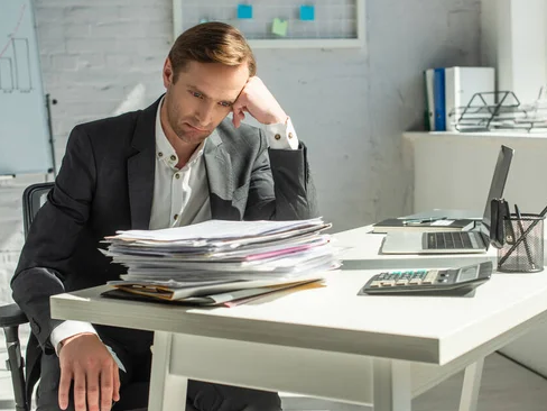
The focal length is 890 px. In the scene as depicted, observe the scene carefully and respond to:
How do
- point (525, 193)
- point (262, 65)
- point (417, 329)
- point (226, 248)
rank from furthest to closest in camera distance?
point (262, 65) → point (525, 193) → point (226, 248) → point (417, 329)

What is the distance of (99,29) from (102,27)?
0.06 ft

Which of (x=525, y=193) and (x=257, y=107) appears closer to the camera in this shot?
(x=257, y=107)

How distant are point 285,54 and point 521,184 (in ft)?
4.36

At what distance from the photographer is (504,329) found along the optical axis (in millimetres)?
1167

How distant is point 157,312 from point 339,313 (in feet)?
0.85

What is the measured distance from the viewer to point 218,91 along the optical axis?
1.81 m

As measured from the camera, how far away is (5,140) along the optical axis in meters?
3.74

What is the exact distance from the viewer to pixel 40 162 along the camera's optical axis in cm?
380

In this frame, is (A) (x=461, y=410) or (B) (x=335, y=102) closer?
(A) (x=461, y=410)

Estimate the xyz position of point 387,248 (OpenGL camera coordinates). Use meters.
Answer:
(0.22, -0.08, -1.74)

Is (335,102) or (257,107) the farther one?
(335,102)

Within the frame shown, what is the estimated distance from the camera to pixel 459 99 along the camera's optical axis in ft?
12.9

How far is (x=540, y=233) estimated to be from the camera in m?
1.45

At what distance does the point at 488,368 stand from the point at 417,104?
4.66 feet

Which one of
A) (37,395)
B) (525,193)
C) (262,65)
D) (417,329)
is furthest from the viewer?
(262,65)

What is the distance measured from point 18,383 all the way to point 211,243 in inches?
31.6

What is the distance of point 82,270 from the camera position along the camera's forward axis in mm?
1808

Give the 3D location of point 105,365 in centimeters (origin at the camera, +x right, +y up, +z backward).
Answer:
(-27, -25, -142)

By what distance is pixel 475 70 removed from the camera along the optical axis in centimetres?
392

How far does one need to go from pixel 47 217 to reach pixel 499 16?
9.27ft

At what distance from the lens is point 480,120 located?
12.7ft

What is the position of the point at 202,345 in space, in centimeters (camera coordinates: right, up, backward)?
(-10, -20, -128)
